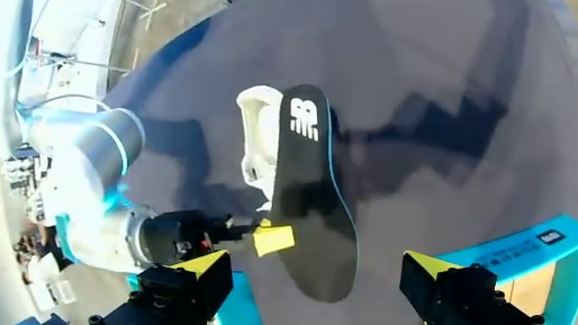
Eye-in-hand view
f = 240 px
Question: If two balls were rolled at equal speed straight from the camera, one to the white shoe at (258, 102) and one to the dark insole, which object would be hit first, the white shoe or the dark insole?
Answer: the dark insole

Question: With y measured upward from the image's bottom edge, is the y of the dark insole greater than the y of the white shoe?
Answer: no

